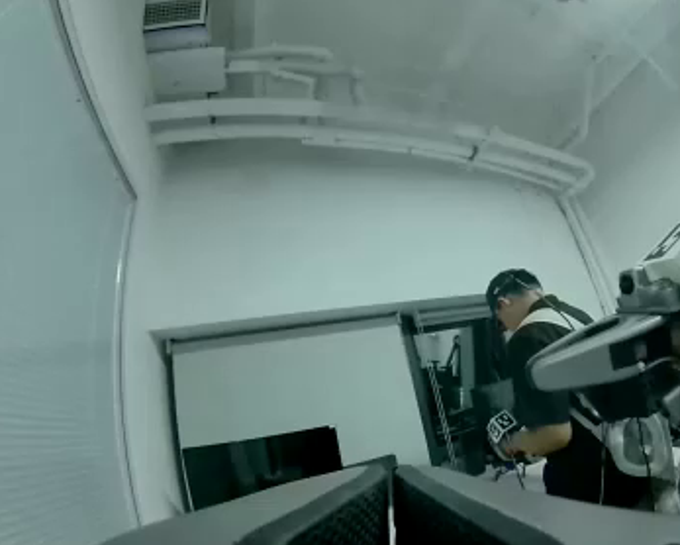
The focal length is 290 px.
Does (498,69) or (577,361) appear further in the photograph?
(498,69)

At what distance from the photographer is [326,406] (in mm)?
1449

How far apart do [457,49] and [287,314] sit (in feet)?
7.930

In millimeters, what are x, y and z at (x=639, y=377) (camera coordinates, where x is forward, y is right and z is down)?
(140, 219, 70)

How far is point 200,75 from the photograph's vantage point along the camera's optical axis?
1.551m

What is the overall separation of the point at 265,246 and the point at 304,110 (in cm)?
82.3

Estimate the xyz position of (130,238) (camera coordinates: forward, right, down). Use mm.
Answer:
(1303, -990, -186)

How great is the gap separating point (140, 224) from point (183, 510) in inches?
56.96

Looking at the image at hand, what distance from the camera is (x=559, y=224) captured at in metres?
2.452

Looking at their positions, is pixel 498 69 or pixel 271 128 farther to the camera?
pixel 498 69

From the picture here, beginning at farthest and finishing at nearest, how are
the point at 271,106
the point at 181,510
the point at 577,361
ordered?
the point at 271,106 > the point at 181,510 > the point at 577,361

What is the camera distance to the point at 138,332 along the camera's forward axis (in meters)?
1.250

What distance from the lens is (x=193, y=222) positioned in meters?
1.716

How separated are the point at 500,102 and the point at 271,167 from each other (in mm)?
2214

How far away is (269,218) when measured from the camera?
5.948ft

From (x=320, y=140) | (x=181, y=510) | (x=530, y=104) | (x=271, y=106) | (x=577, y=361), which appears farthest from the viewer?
(x=530, y=104)

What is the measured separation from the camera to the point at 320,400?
1461mm

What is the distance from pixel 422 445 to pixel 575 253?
2.324 m

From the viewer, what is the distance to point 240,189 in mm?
1898

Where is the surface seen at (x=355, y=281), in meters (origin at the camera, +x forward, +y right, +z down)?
(1.684, 0.087, 0.049)

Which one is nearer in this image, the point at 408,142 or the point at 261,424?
the point at 261,424

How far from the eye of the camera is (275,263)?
1658 millimetres

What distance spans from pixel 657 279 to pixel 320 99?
2235 mm
